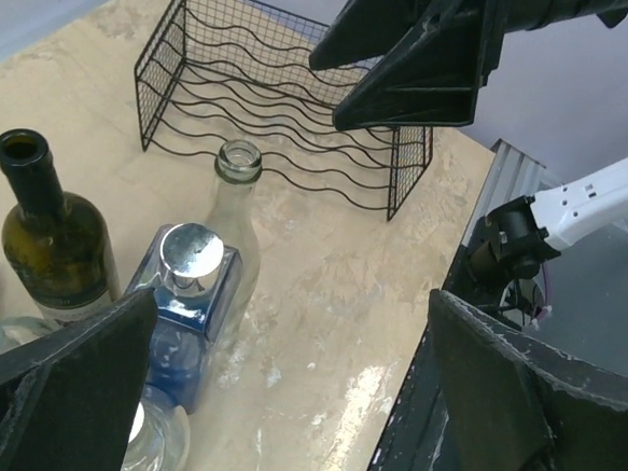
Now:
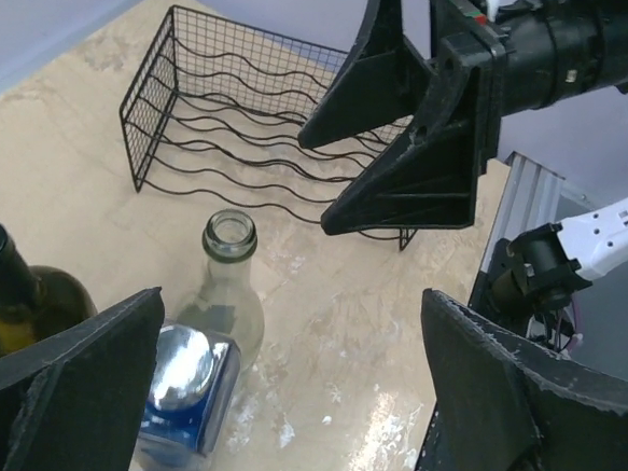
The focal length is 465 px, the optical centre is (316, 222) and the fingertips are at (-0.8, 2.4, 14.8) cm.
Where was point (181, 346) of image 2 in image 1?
[196, 241]
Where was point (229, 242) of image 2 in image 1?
[238, 165]
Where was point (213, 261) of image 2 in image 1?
[223, 183]
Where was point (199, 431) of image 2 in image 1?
[206, 319]
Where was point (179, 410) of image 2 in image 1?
[190, 298]
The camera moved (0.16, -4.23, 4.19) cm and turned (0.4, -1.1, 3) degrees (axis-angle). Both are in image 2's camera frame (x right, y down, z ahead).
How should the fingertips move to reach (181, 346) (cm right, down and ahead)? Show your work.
In image 1: (196, 241)
Lens distortion: small
Corrected for the turn = (196, 241) rotated by (-0.4, 1.1, -3) degrees = (207, 250)
Parallax in y = 250 - 346 = -96 px
Pixels from centre = 250 - 222 = 28 px
Depth = (focal length * move down - pixels from centre * move ahead) / parallax = (465 * (-4.23) - 28 * 4.19) / (-96) = (-1966.95 - 117.32) / (-96) = -2084.27 / (-96) = 21.7 cm
Right of the camera = (x - centre x) * depth / focal length = (181 - 316) * 21.7 / 465 = -6.3 cm
Down from the camera = (y - centre y) * depth / focal length = (346 - 222) * 21.7 / 465 = 5.8 cm
From the fingertips = (right, down, depth) - fingertips = (-6.3, 5.8, 21.7) - (-0.8, 2.4, 14.8) = (-5.5, 3.4, 6.9) cm
Between the fingers? no
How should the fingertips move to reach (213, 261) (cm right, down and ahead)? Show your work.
In image 1: (223, 183)
Lens distortion: small
Corrected for the turn = (223, 183) rotated by (-0.4, 1.1, -3) degrees = (230, 191)
Parallax in y = 191 - 261 = -70 px
Pixels from centre = 191 - 222 = -31 px
Depth = (focal length * move down - pixels from centre * move ahead) / parallax = (465 * (-4.23) - (-31) * 4.19) / (-70) = (-1966.95 - (-129.89)) / (-70) = -1837.06 / (-70) = 26.2 cm
Right of the camera = (x - centre x) * depth / focal length = (213 - 316) * 26.2 / 465 = -5.8 cm
Down from the camera = (y - centre y) * depth / focal length = (261 - 222) * 26.2 / 465 = 2.2 cm
From the fingertips = (right, down, depth) - fingertips = (-5.8, 2.2, 26.2) - (-0.8, 2.4, 14.8) = (-5.0, -0.2, 11.4) cm
Between the fingers? no
